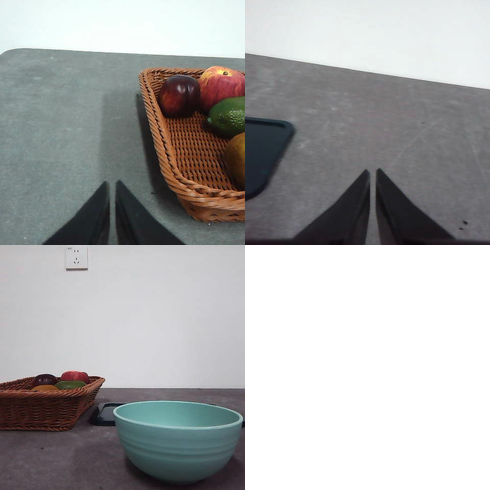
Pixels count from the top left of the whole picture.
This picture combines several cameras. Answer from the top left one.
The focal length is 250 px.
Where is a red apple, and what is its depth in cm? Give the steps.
Pixel: (223, 85)
Opposite edges: (200, 92), (243, 74)
Apparent size = √((243 − 200)² + (92 − 74)²) = 47 px
Actual size ≈ 6.7 cm
Depth = focal length × actual size / apparent size = 250 × 6.7 / 47 = 35.6 cm
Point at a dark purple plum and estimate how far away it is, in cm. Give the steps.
Pixel: (179, 95)
Opposite edges: (179, 75), (179, 117)
Apparent size = 117 − 75 = 42 px
Actual size ≈ 6.3 cm
Depth = focal length × actual size / apparent size = 250 × 6.3 / 42 = 37.5 cm
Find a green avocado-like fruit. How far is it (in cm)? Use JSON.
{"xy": [238, 114], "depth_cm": 32.5}
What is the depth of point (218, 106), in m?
0.341
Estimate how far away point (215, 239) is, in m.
0.229
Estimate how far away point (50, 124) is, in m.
0.380
